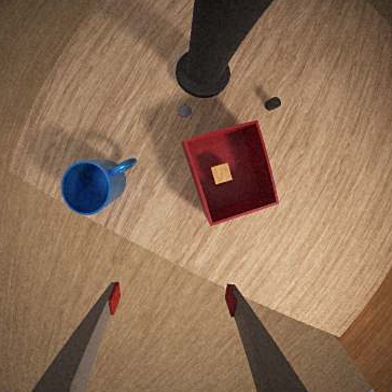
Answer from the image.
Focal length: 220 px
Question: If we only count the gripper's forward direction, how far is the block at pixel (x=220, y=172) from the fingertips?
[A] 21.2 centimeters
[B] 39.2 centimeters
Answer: A

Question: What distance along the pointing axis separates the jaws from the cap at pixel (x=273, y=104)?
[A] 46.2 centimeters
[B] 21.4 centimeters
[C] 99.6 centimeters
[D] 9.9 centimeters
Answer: B

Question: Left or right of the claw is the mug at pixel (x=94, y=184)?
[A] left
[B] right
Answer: A

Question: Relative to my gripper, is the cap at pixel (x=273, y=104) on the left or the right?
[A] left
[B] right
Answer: B

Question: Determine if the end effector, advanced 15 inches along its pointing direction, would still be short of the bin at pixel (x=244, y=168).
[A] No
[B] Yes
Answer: A

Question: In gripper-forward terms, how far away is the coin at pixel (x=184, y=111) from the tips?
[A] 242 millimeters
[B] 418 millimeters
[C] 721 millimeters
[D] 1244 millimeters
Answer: A

